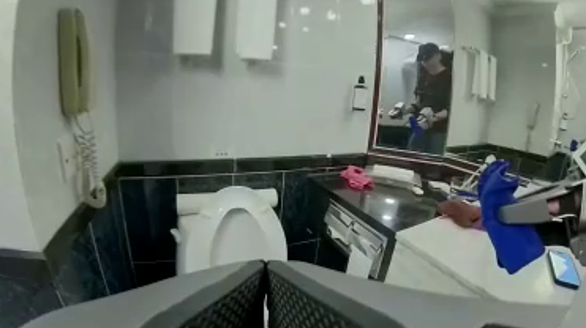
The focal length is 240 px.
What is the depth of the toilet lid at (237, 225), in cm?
81.2
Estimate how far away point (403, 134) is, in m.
1.124
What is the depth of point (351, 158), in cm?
117.6
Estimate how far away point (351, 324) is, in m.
0.058
